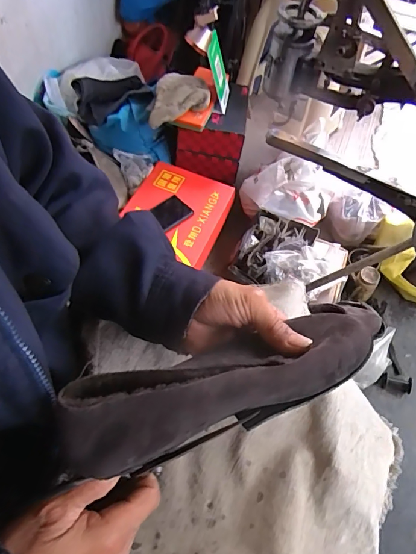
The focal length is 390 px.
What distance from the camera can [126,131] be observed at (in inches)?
34.26

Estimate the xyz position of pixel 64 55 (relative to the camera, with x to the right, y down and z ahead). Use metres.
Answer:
(-0.327, -0.504, 0.892)

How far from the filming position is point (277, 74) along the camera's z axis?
505 mm

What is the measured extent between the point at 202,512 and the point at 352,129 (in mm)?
1142

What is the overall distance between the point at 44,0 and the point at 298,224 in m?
0.687

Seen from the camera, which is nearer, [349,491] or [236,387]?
[236,387]

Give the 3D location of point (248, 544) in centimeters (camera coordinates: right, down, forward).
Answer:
(3.7, 24.8, 36.3)

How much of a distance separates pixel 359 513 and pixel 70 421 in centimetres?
32.4

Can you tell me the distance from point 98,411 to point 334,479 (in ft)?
0.927

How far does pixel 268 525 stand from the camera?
37.3 centimetres

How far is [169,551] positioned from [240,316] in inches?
8.87

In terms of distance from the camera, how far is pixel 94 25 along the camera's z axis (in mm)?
934

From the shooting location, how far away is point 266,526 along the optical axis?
0.372 meters

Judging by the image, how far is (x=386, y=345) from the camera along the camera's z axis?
2.536ft

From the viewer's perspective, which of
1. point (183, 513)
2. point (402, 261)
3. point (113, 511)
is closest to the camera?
point (113, 511)

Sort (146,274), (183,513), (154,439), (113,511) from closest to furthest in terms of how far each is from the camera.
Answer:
(154,439) → (113,511) → (146,274) → (183,513)

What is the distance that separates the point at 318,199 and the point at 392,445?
0.580m

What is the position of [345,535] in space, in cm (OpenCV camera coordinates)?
(13.9, 26.1, 39.6)

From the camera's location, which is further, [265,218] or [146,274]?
[265,218]

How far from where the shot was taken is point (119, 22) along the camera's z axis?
3.328ft

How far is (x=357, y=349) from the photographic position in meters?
0.290

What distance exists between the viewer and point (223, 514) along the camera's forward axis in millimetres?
382

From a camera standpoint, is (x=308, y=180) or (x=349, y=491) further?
(x=308, y=180)
